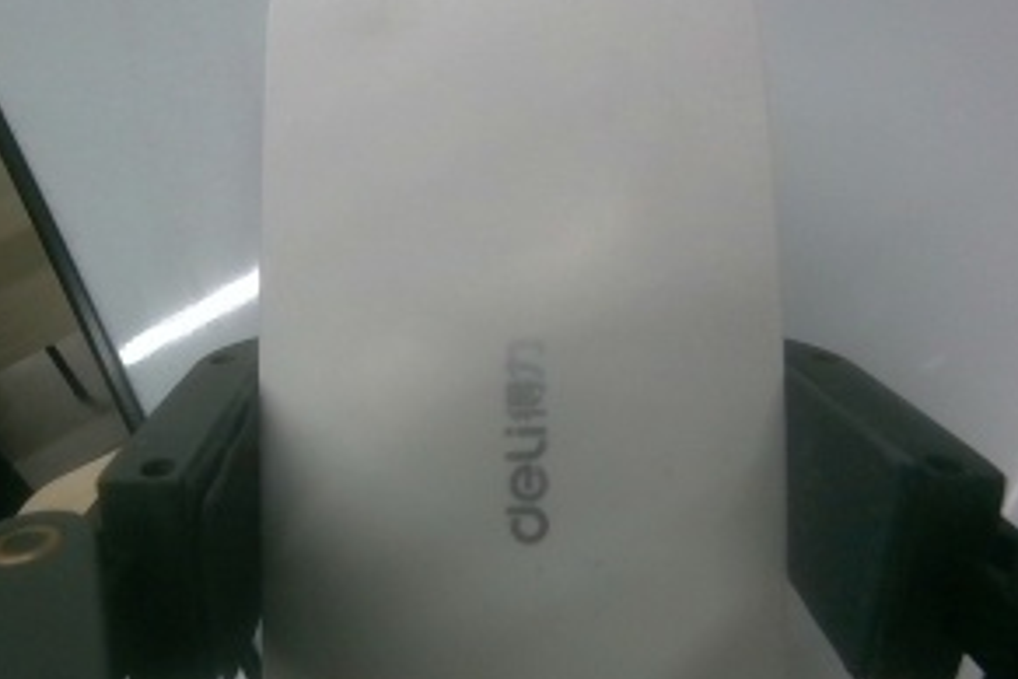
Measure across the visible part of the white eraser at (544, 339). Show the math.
Physical size ≈ 6.0 cm
Edge pixels: (264, 339), (778, 339)
Apparent size = 778 - 264 = 514 px
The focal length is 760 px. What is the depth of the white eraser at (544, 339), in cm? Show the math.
Depth = focal length · physical size / apparent size = 760 · 6.0 / 514 = 8.9 cm
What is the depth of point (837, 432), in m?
0.08
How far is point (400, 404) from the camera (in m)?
0.09
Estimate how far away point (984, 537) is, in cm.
7.0
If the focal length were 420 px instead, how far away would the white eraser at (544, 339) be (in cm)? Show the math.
Depth = focal length · physical size / apparent size = 420 · 6.0 / 514 = 4.9 cm
